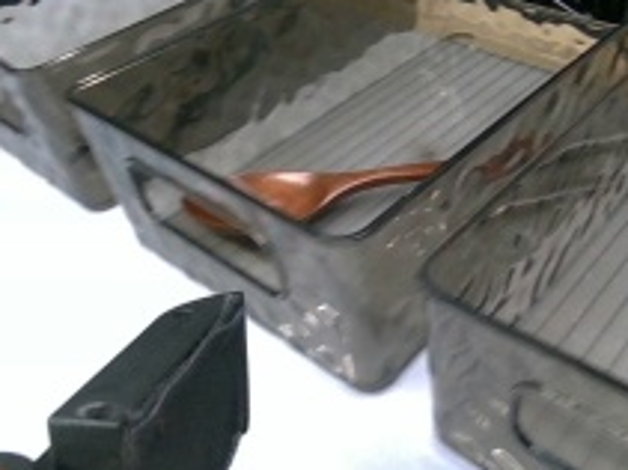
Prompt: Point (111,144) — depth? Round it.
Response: It's 0.26 meters away.

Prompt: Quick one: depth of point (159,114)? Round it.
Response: The camera is 0.30 meters from point (159,114).

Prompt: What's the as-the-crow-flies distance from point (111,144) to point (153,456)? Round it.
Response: Roughly 0.21 meters.

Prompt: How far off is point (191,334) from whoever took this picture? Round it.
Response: I'd say 0.08 meters.

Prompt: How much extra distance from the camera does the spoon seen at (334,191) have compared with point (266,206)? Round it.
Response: The gap is 0.10 meters.

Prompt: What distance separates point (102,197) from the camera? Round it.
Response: I'd estimate 0.34 meters.

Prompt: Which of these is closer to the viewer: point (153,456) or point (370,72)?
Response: That would be point (153,456).

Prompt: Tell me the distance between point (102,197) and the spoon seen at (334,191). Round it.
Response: They're about 0.12 meters apart.

